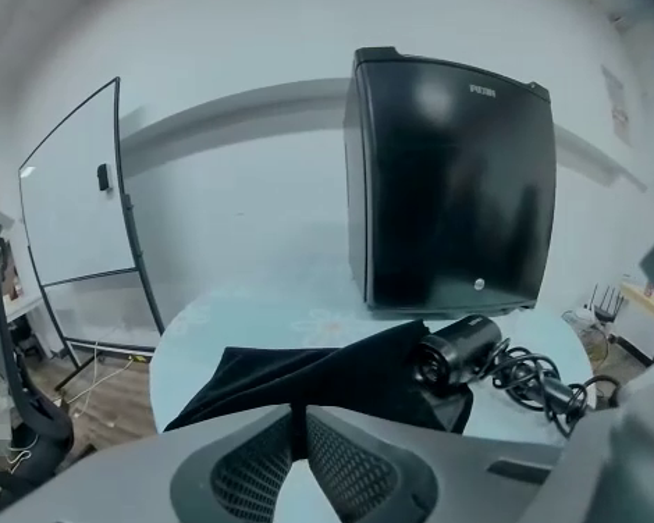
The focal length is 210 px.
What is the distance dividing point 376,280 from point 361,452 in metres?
0.324

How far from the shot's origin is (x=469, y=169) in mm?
312

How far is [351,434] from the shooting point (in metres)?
0.062

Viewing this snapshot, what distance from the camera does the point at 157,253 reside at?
0.989 meters

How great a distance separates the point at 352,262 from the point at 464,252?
0.348 m

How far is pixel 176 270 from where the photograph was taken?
3.320 ft

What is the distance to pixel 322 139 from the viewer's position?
884 mm

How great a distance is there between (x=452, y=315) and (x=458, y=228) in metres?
0.168

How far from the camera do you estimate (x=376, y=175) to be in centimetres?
33.0

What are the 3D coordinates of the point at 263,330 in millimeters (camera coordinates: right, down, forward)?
(-122, 132, 376)

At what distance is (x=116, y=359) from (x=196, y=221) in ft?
5.150

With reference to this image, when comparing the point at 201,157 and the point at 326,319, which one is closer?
the point at 326,319

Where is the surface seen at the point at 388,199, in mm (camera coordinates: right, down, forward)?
(99, -100, 335)

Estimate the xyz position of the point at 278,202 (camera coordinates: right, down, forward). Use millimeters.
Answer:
(-213, -274, 941)

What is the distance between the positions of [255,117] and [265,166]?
0.238m

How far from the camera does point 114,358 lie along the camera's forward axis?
1.166m

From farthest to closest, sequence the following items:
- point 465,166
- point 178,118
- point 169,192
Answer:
point 169,192 → point 178,118 → point 465,166

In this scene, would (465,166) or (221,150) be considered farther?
(221,150)

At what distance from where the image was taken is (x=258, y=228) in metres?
0.966

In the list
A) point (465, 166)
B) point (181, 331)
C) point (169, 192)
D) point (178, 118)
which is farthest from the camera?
point (169, 192)

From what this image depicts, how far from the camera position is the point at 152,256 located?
3.252ft

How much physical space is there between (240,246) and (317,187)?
46.4 cm

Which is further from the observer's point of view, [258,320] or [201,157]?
[201,157]
